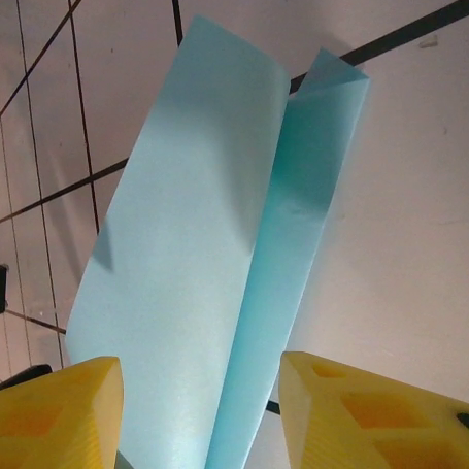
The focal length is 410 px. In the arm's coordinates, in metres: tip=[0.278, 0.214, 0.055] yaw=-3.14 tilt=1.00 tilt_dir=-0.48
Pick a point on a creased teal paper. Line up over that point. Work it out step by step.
Creased teal paper: pixel (324, 112)
Going straight down, the gripper lands at: (319, 336)
Error right in the image: about 0.004 m
Error up in the image: about 0.063 m
Image right, in the arm's axes = (cos(yaw), sin(yaw)) = (cos(-3.14), sin(-3.14)) = (-1.000, -0.002)
Image up, in the arm's axes = (-sin(yaw), cos(yaw)) = (0.002, -1.000)
Move = error right * image right + error up * image up = 0.004 * (-1.000, -0.002) + 0.063 * (0.002, -1.000) = (-0.004, -0.063) m
Goal = tip + move = (0.278, 0.214) + (-0.004, -0.063) = (0.274, 0.151) m
Distance to move = sqrt((-0.004)^2 + (-0.063)^2) = 0.063 m
Lined up already (within 0.02 m)? 0.063 >= 0.02, so no
